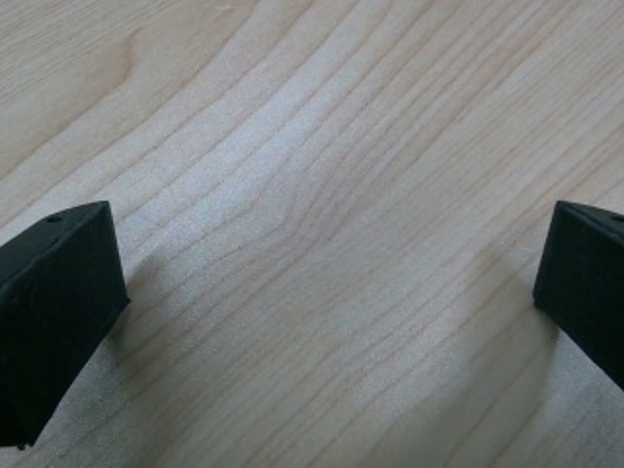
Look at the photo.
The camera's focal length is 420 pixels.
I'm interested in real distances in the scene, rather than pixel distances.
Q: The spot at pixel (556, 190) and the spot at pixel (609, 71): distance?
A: 4.6 centimetres
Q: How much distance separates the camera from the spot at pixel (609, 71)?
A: 12.7 centimetres
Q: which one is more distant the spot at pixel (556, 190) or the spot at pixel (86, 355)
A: the spot at pixel (556, 190)
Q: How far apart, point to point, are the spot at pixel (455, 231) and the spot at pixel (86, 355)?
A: 8.6 centimetres
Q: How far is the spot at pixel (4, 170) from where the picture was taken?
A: 11.0 centimetres
